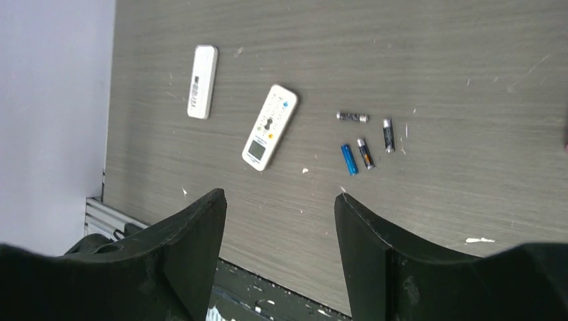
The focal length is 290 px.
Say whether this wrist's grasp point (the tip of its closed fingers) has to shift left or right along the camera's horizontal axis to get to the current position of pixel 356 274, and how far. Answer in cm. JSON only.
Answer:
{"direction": "right", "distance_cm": 2.8}

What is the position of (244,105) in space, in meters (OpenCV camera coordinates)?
(-0.071, -0.097, 0.500)

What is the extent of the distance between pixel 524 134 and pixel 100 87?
89.3 centimetres

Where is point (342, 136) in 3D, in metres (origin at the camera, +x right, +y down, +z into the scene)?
(0.080, -0.036, 0.407)

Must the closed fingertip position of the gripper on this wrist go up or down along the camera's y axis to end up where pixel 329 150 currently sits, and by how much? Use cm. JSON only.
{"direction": "up", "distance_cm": 3.2}

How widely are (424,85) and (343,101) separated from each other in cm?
10.4

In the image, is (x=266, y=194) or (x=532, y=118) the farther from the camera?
(x=266, y=194)

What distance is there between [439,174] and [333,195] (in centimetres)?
13.9

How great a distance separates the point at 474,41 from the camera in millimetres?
321

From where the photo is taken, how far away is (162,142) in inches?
24.58

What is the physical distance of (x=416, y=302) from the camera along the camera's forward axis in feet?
0.197

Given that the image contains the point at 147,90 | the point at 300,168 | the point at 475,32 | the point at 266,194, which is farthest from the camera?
the point at 147,90

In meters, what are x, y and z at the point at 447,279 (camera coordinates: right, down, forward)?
(0.028, 0.020, 0.049)

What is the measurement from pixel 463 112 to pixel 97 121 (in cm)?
84.9

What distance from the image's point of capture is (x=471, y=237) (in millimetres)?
327

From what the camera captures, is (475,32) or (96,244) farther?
(96,244)

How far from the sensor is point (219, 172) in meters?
0.536

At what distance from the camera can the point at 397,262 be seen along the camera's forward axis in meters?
0.066

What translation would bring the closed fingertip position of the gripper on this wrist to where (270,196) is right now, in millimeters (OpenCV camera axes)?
(-22, 41, 327)

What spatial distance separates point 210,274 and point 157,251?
54mm

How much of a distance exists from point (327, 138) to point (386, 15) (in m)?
0.177

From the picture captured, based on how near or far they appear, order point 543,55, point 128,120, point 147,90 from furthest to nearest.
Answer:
point 128,120 > point 147,90 > point 543,55

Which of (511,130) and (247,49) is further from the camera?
(247,49)

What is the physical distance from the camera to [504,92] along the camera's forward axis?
0.308m

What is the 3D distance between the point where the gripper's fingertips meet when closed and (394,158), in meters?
0.263

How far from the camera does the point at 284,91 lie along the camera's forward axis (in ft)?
1.414

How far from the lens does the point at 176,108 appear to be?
59.7 centimetres
